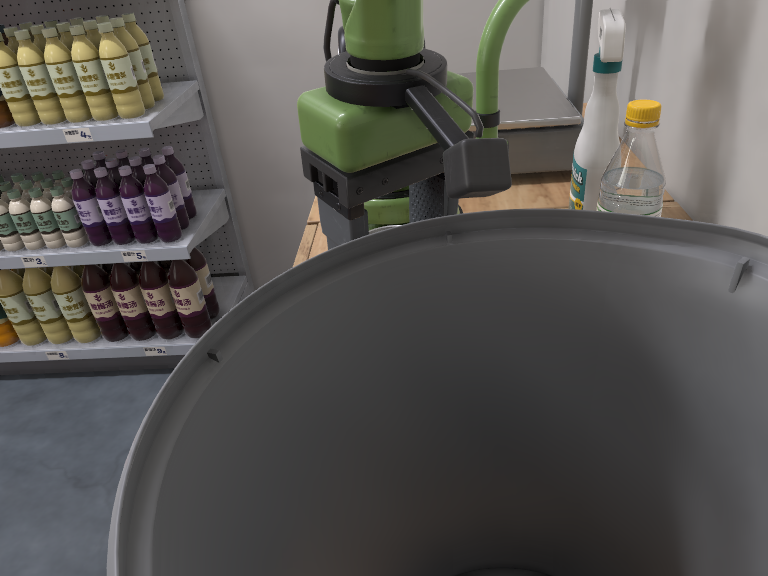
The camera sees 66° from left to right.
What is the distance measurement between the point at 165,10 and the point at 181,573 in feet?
6.151

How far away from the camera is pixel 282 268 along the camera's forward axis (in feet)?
7.416

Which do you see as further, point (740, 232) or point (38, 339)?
point (38, 339)

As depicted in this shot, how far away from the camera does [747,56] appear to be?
669 mm

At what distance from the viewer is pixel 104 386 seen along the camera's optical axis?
1.956 meters

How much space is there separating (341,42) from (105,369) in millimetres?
1827

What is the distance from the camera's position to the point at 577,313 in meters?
0.321

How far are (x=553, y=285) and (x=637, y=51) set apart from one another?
0.865m

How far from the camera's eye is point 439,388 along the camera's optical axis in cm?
34.7

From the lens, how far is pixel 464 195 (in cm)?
27.6

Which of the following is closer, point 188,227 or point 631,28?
point 631,28

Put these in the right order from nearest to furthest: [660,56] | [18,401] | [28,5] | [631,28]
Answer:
[660,56] < [631,28] < [28,5] < [18,401]

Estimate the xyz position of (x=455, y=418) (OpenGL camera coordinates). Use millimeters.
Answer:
(43, -79, -359)

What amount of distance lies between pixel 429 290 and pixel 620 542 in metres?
0.204

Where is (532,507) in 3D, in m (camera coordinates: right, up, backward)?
(0.097, -0.144, -0.390)

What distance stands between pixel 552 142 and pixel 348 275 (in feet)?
2.418

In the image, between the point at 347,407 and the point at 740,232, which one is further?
the point at 347,407

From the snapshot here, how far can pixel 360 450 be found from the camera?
335mm

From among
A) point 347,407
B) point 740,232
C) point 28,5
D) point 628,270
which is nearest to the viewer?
point 740,232

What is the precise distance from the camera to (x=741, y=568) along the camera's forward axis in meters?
0.298

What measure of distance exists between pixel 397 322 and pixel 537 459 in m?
0.135

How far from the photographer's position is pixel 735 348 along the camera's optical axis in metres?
0.276

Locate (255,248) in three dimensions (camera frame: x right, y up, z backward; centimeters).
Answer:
(-47.8, 14.7, -221.7)
